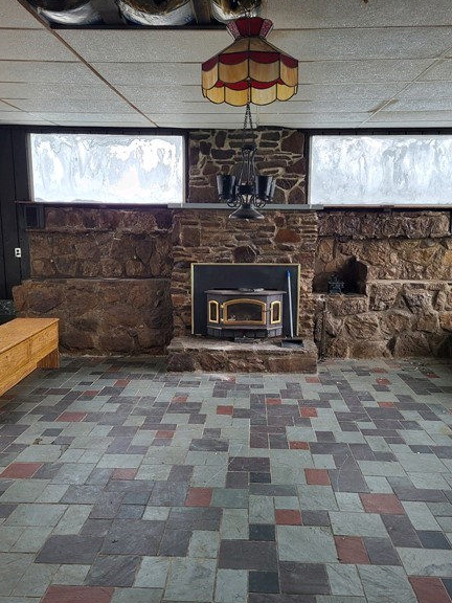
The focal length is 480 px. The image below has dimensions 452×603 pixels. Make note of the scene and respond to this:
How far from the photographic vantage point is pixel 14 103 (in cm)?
427

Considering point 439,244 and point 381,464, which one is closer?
point 381,464

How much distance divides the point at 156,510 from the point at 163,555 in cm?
36

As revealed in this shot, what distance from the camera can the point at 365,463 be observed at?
312 centimetres

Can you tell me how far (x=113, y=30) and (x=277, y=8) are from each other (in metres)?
0.86

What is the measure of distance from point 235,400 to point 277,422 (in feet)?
1.90

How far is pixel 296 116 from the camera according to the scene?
15.5 ft

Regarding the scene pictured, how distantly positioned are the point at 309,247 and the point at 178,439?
278 cm

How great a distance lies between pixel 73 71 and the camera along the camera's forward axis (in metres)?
3.28

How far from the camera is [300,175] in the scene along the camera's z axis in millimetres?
5468

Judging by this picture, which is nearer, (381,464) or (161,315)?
(381,464)

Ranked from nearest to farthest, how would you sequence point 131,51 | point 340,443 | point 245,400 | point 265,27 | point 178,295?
point 265,27
point 131,51
point 340,443
point 245,400
point 178,295

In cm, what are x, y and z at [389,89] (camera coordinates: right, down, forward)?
(122, -158, 367)

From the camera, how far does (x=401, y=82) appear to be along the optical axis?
3460 millimetres

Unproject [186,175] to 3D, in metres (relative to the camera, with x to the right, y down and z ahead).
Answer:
(-0.45, -1.44, 5.60)

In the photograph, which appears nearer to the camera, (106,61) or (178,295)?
(106,61)

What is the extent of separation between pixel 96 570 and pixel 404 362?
4.21 meters

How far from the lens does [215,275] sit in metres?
5.44

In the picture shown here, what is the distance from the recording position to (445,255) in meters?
5.62

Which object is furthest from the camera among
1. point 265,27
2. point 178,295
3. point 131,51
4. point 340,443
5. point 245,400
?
point 178,295

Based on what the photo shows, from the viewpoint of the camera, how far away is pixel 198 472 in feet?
9.84

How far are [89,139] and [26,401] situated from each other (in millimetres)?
3060

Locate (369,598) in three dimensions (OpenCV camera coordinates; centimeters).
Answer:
(60, 123, 198)
